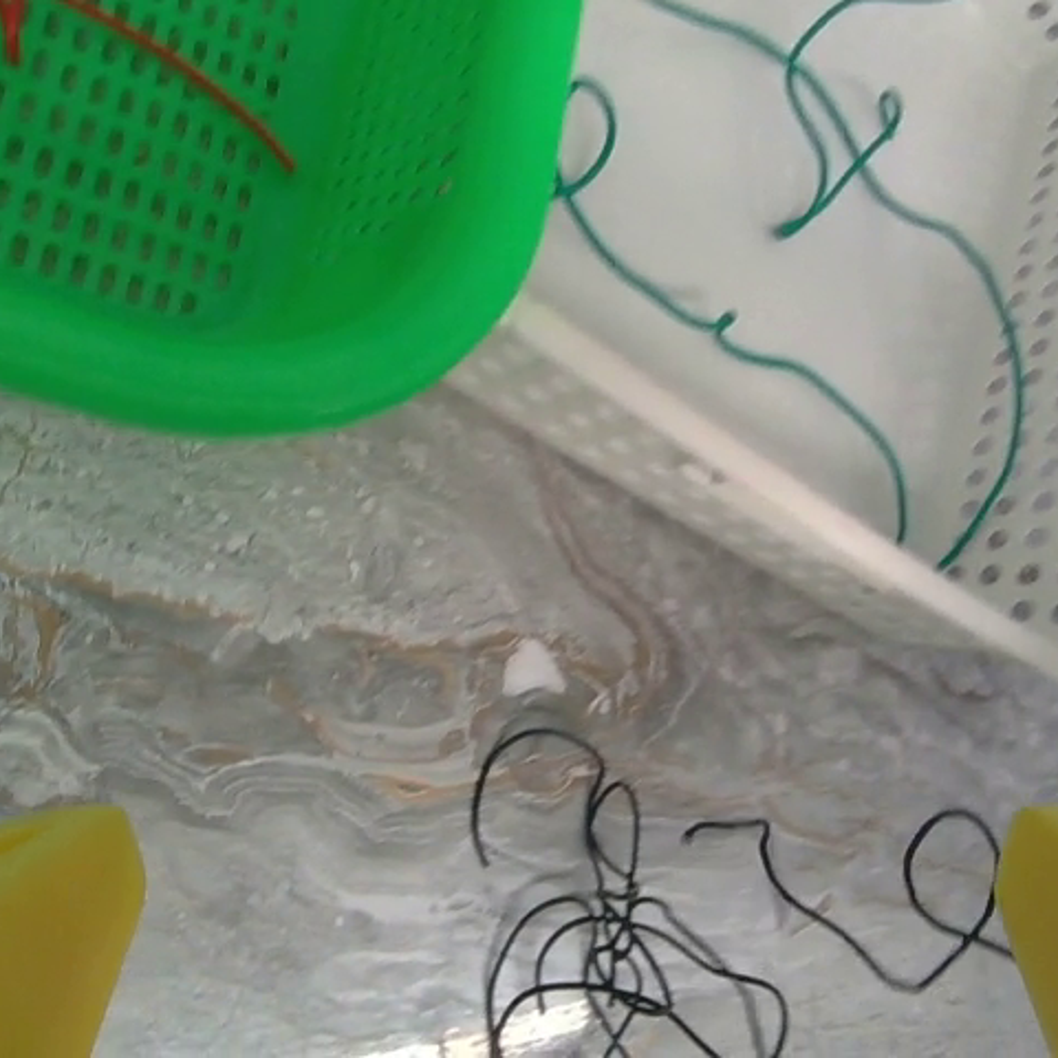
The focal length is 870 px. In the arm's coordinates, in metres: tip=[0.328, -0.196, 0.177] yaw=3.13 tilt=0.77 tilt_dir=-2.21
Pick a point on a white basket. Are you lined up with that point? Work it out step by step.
White basket: pixel (1052, 131)
Where the gripper would land if it went straight down: (270, 741)
Gap right in the image: about 0.335 m
Gap up in the image: about 0.268 m
Image right, in the arm's axes = (cos(yaw), sin(yaw)) = (cos(3.13), sin(3.13)) = (-1.000, 0.012)
Image up, in the arm's axes = (-sin(yaw), cos(yaw)) = (-0.012, -1.000)
Move = gap right * image right + gap up * image up = 0.335 * (-1.000, 0.012) + 0.268 * (-0.012, -1.000) = (-0.338, -0.264) m
Goal = tip + move = (0.328, -0.196) + (-0.338, -0.264) = (-0.010, -0.460) m
Length of the move = sqrt((-0.338)^2 + (-0.264)^2) = 0.429 m
Lined up (within 0.02 m)? 0.429 >= 0.02, so no
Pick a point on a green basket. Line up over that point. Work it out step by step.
Green basket: pixel (71, 232)
Where the gripper would land if it went straight down: (270, 741)
Gap right in the image: about -0.057 m
Gap up in the image: about 0.125 m
Image right, in the arm's axes = (cos(yaw), sin(yaw)) = (cos(3.13), sin(3.13)) = (-1.000, 0.012)
Image up, in the arm's axes = (-sin(yaw), cos(yaw)) = (-0.012, -1.000)
Move = gap right * image right + gap up * image up = -0.057 * (-1.000, 0.012) + 0.125 * (-0.012, -1.000) = (0.056, -0.126) m
Goal = tip + move = (0.328, -0.196) + (0.056, -0.126) = (0.384, -0.322) m
Length of the move = sqrt(0.056^2 + (-0.126)^2) = 0.138 m
Lined up to begin with (within 0.02 m)? 0.138 >= 0.02, so no
